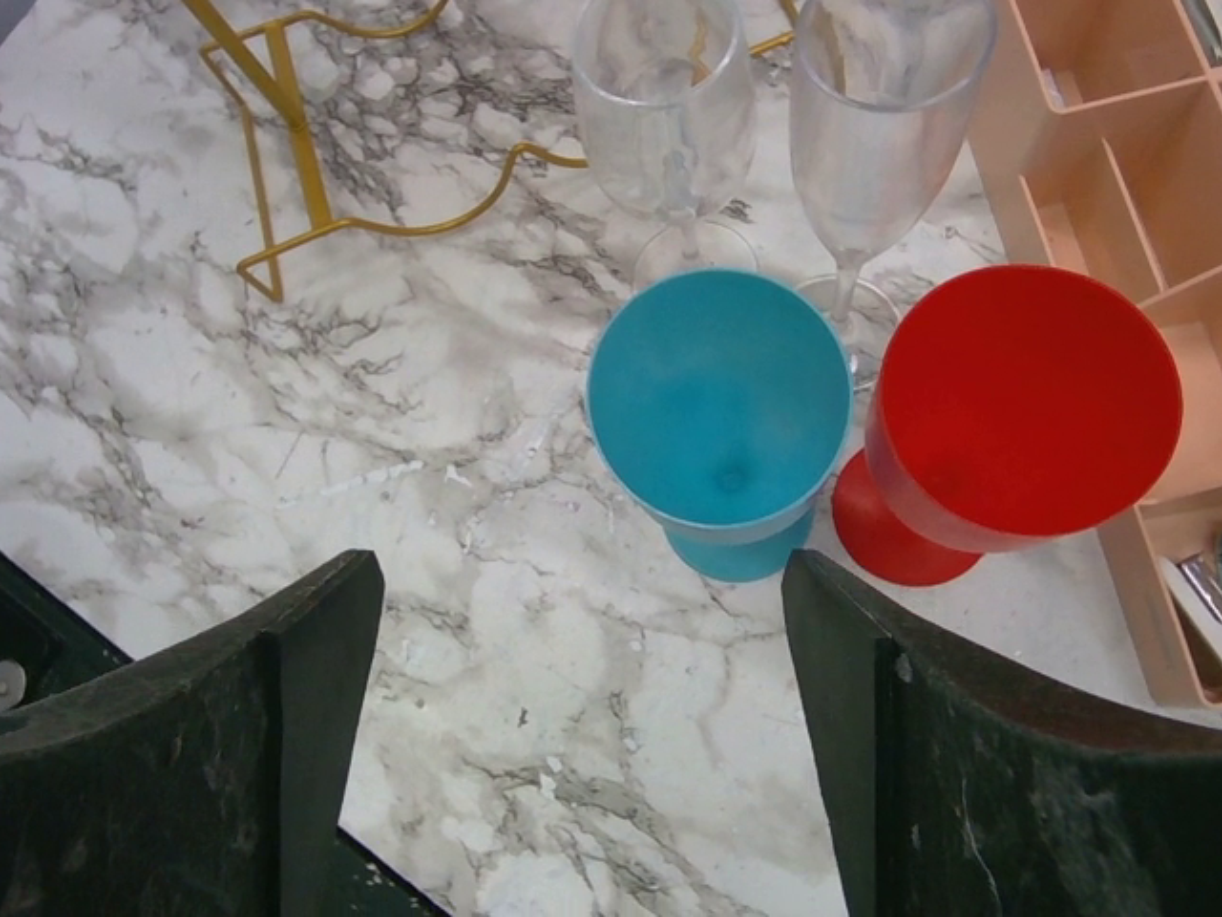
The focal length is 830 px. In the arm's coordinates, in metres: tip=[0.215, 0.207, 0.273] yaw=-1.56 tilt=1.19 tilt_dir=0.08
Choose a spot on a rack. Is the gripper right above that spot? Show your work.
Rack: at (1173, 167)
Going straight down, the gripper lands at: (697, 669)
Error right in the picture ≈ 0.224 m
Error up in the picture ≈ 0.211 m
Picture right, in the arm's axes = (cos(yaw), sin(yaw)) = (cos(-1.56), sin(-1.56)) = (0.011, -1.000)
Picture up, in the arm's axes = (-sin(yaw), cos(yaw)) = (1.000, 0.011)
Move = error right · picture right + error up · picture up = 0.224 · (0.011, -1.000) + 0.211 · (1.000, 0.011) = (0.213, -0.222) m
Target = tip + move = (0.215, 0.207) + (0.213, -0.222) = (0.428, -0.015) m
Distance to move = √(0.213² + (-0.222)²) = 0.308 m
Lined up (within 0.02 m)? 0.308 ≥ 0.02, so no
